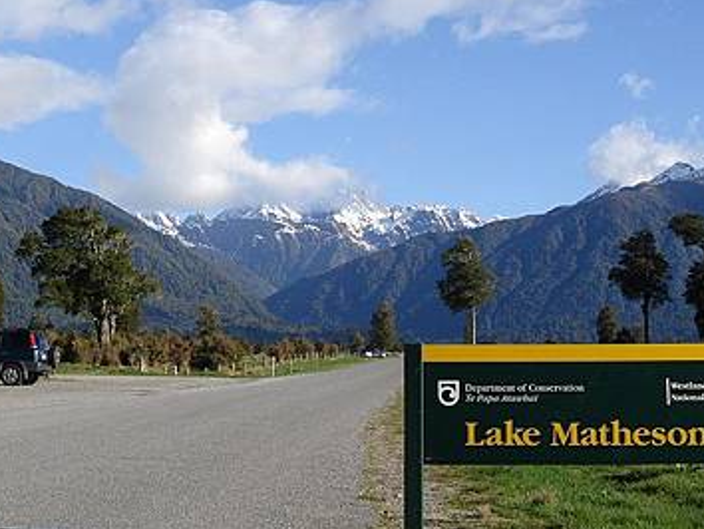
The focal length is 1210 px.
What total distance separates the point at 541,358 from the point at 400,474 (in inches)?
284

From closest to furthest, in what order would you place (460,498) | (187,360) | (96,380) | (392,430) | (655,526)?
(655,526) < (460,498) < (392,430) < (96,380) < (187,360)

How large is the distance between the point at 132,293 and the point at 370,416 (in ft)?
170

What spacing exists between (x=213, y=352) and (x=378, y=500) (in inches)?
2270

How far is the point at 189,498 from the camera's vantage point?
12295 mm

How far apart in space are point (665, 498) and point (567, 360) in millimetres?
4949

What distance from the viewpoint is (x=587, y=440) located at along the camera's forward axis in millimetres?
8601

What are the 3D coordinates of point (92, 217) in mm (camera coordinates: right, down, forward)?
(-16974, -3046, 78510)

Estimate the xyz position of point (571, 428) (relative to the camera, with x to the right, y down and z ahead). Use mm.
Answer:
(1543, 1152, 8602)

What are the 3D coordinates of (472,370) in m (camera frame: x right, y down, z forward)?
(0.86, 0.76, 8.72)

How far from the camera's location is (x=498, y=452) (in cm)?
861

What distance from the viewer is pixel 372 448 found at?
63.8ft

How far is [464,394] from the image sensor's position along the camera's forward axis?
8.70 metres

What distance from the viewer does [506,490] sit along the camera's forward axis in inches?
552

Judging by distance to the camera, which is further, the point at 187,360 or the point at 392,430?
the point at 187,360

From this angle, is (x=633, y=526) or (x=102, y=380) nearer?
(x=633, y=526)

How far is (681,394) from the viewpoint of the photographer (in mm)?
8586

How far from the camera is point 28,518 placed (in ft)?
35.0

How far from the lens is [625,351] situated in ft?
28.5

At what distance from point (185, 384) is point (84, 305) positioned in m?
34.1

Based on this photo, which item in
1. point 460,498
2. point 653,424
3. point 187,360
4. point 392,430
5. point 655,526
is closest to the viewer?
point 653,424

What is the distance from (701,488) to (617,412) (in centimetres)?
550

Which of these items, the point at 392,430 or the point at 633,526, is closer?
the point at 633,526
